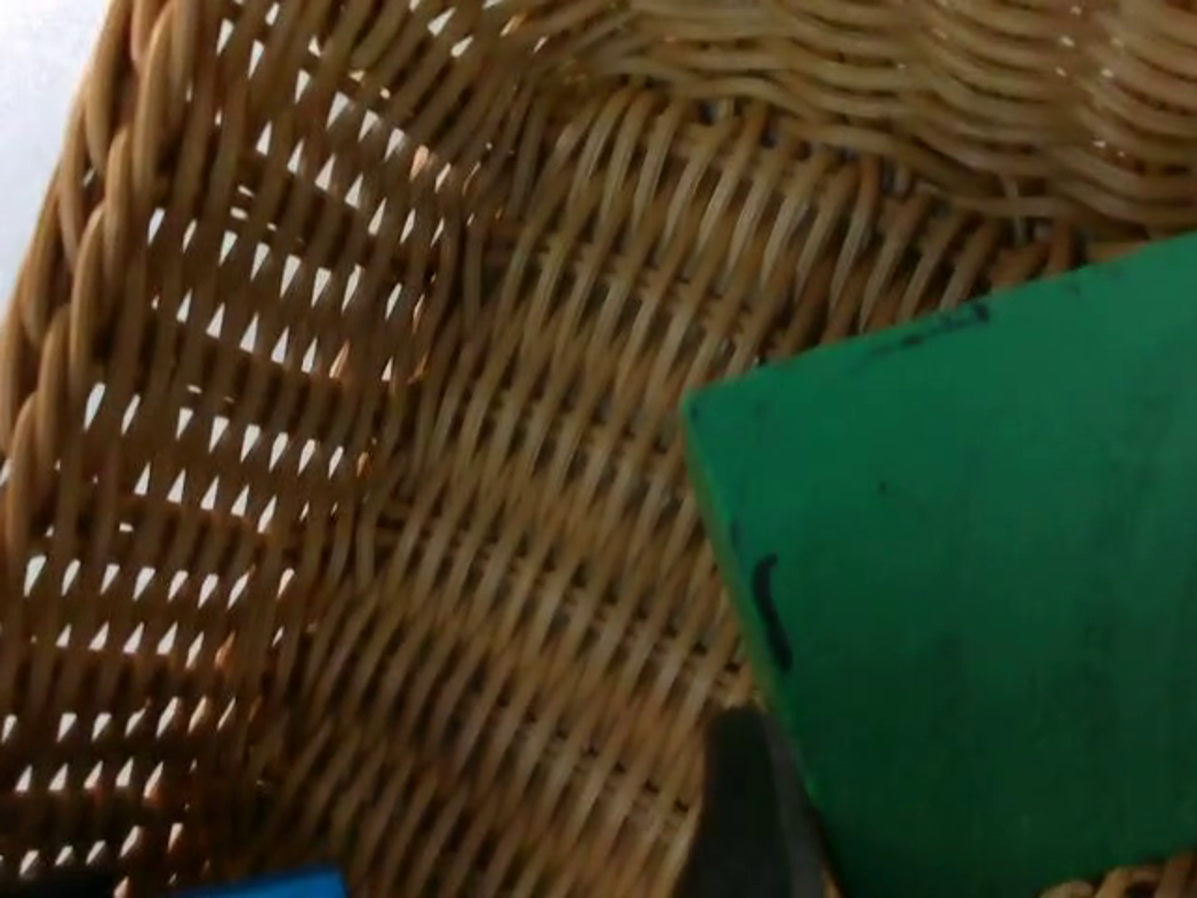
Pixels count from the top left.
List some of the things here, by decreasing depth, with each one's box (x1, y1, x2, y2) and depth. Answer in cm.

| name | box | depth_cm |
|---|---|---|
| brown wicker basket | [0, 0, 1197, 896] | 17.7 |
| green block | [685, 238, 1197, 898] | 9.7 |

